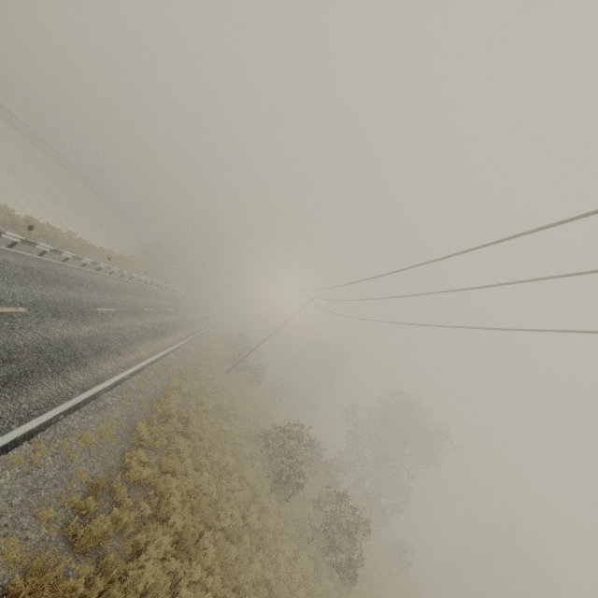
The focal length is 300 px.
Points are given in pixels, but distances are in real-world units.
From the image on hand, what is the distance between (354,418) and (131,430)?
2911 centimetres

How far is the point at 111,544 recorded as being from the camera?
6.85 m

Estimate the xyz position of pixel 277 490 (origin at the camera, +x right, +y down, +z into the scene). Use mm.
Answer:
(-1291, 11234, 17578)

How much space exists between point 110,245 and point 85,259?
19325mm

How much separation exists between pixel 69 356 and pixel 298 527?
1387 cm

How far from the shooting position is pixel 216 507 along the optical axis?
1102cm

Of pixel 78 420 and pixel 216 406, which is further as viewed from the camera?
pixel 216 406

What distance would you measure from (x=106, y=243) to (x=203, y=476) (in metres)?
30.8

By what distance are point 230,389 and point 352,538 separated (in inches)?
612

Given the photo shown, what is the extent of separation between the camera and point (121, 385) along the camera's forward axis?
40.2 feet

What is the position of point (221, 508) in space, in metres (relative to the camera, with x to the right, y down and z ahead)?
(-2.86, 7.77, 11.08)

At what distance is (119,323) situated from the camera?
1642 cm

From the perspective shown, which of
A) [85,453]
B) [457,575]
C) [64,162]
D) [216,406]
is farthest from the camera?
[64,162]

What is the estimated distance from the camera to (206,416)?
1738 cm

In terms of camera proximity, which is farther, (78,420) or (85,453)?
(78,420)

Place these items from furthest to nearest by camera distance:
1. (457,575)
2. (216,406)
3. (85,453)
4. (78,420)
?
(457,575) > (216,406) > (78,420) > (85,453)

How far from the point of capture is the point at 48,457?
23.4 ft

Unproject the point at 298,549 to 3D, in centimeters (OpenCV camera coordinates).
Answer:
(-2, 1176, 1402)

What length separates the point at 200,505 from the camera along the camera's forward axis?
10.3 meters

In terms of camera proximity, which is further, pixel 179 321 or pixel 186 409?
pixel 179 321
